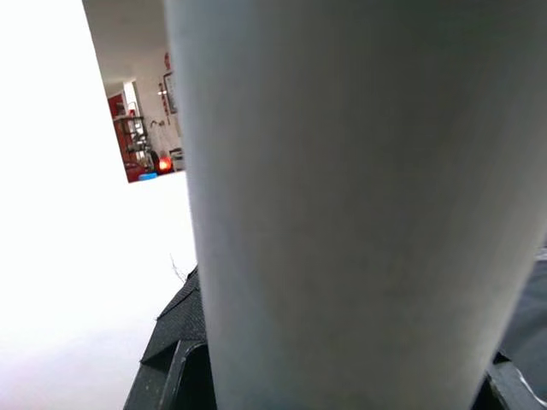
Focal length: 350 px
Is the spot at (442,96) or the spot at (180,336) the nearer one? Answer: In the comparison between the spot at (442,96) and the spot at (180,336), the closer to the camera is the spot at (442,96).
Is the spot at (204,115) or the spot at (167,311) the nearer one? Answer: In the comparison between the spot at (204,115) and the spot at (167,311), the closer to the camera is the spot at (204,115).
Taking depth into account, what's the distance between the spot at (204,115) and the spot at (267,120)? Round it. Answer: A string stretched from the spot at (204,115) to the spot at (267,120) would measure 1 centimetre.
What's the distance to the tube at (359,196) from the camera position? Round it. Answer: Measured from the camera, the tube at (359,196) is 5 centimetres away.
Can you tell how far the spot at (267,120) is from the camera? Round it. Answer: From where the picture was taken, the spot at (267,120) is about 4 centimetres away.
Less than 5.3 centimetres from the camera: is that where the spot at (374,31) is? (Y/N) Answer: Y.
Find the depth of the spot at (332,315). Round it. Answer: Along the camera's viewing axis, the spot at (332,315) is 5 centimetres out.
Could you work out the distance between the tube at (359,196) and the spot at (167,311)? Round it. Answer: The tube at (359,196) and the spot at (167,311) sit about 5 centimetres from each other.
